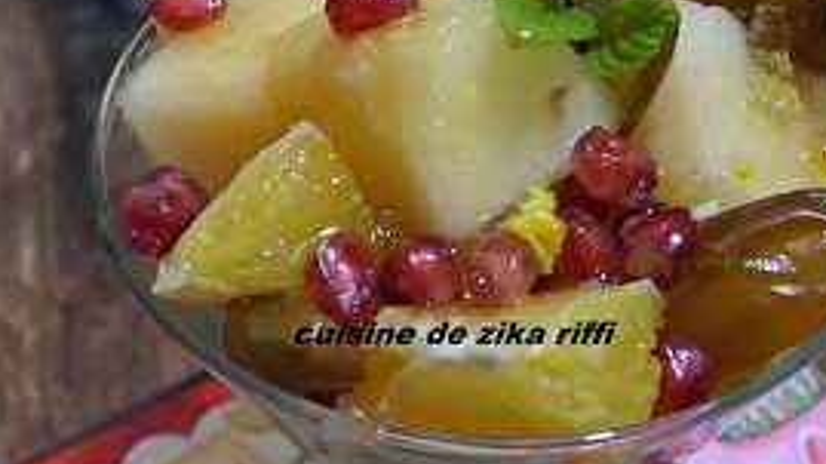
**Can you tell how far the pomegranate seed at pixel column 366, row 1 is from the camera?**
30.8 centimeters

**Find the distance between the orange segment at pixel column 523, row 370 and the camera.**
29.3 centimeters

**I need to know which is nearer the camera, the spot at pixel column 802, row 136 or the spot at pixel column 1, row 453.**
the spot at pixel column 802, row 136

**The spot at pixel column 130, row 382 vs the spot at pixel column 557, row 370, which is nearer the lens?**
the spot at pixel column 557, row 370

